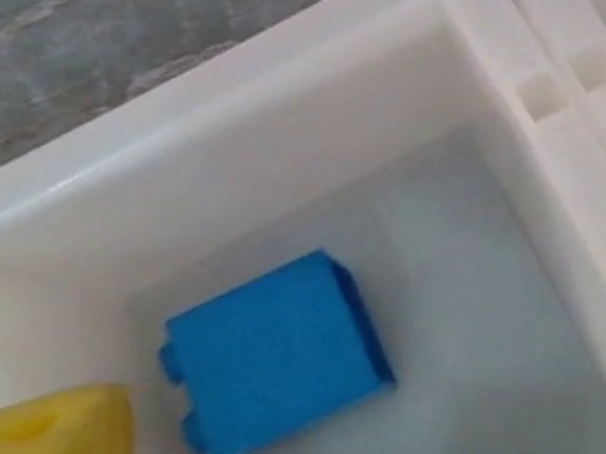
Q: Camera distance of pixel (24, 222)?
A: 15.6cm from the camera.
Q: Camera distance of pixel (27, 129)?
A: 25.1cm from the camera.
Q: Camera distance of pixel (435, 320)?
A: 20.9cm from the camera.
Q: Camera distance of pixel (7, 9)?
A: 26.1cm from the camera.
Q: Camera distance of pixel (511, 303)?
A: 20.5cm from the camera.
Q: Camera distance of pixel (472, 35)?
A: 14.2cm from the camera.
